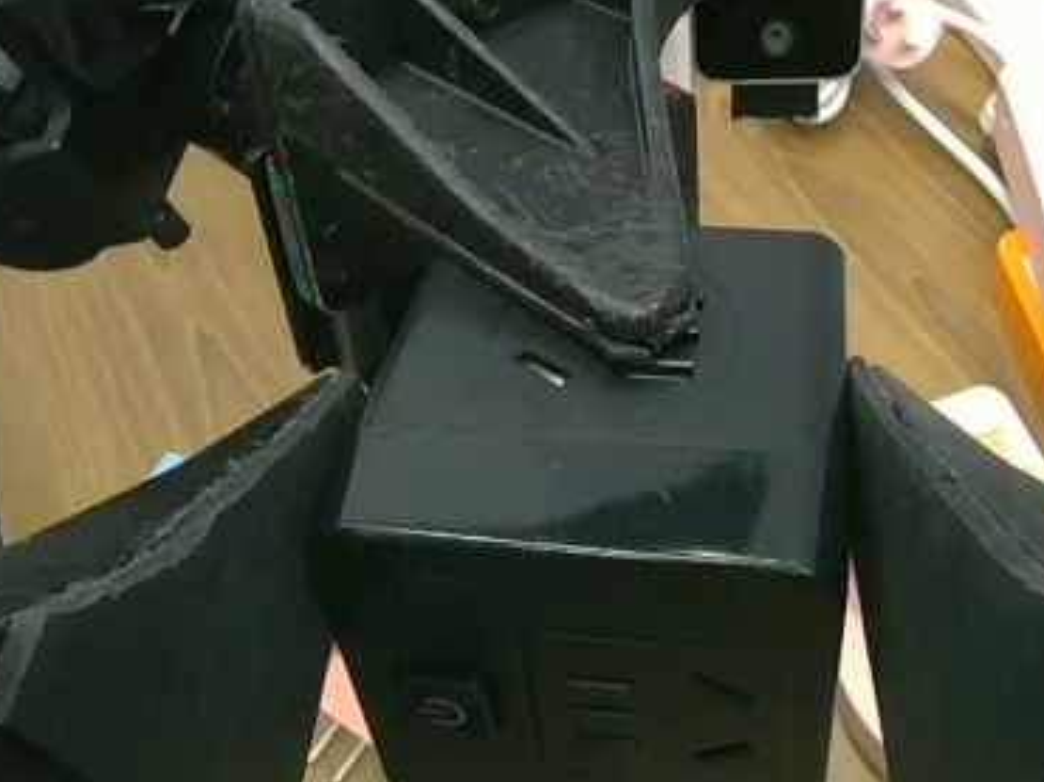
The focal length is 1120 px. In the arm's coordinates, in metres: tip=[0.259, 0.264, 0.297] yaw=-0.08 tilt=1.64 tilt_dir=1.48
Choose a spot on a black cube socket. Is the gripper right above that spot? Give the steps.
Black cube socket: at (582, 560)
Where the gripper would land: (600, 395)
Gap right in the picture ≈ 0.001 m
Gap up in the picture ≈ -0.032 m
Picture right, in the arm's axes = (cos(yaw), sin(yaw)) = (cos(-0.08), sin(-0.08)) = (0.997, -0.080)
Picture up, in the arm's axes = (-sin(yaw), cos(yaw)) = (0.080, 0.997)
Move = gap right · picture right + gap up · picture up = 0.001 · (0.997, -0.080) + (-0.032) · (0.080, 0.997) = (-0.002, -0.032) m
New position = tip + move = (0.259, 0.264) + (-0.002, -0.032) = (0.257, 0.232) m
Length of the move = √((-0.002)² + (-0.032)²) = 0.032 m
Lined up (within 0.02 m)? 0.032 ≥ 0.02, so no
